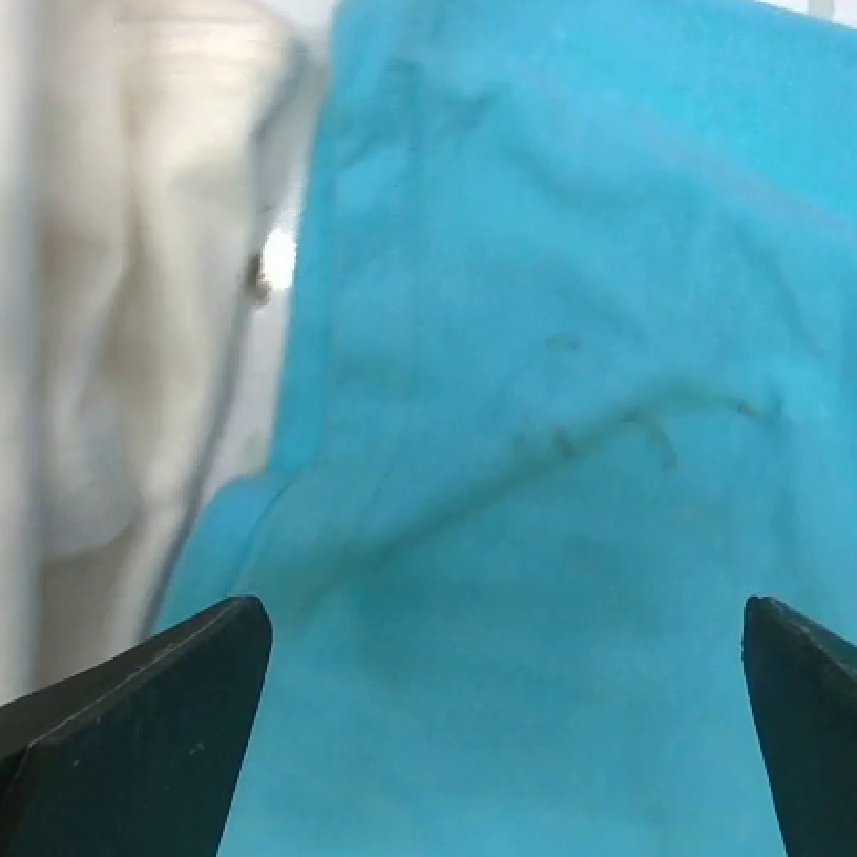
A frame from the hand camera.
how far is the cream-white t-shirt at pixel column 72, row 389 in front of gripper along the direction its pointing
The approach-axis offset between the TCP and the cream-white t-shirt at pixel column 72, row 389 is 1.5 in.
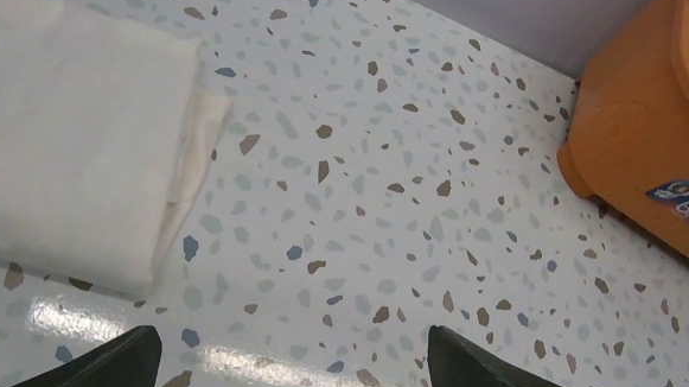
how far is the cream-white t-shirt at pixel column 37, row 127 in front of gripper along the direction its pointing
The approach-axis offset between the TCP and the cream-white t-shirt at pixel column 37, row 127 is 8.3 in.
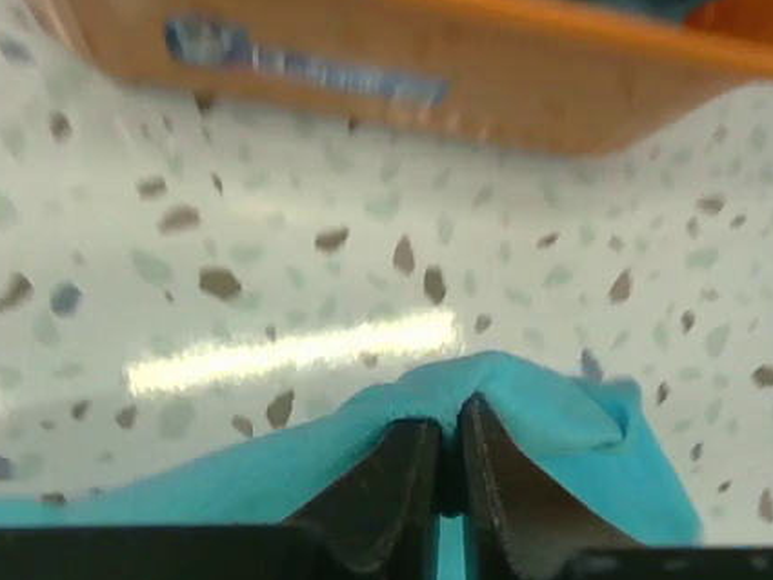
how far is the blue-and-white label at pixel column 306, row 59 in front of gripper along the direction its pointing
The approach-axis offset between the TCP and the blue-and-white label at pixel column 306, row 59 is 7.6 in.
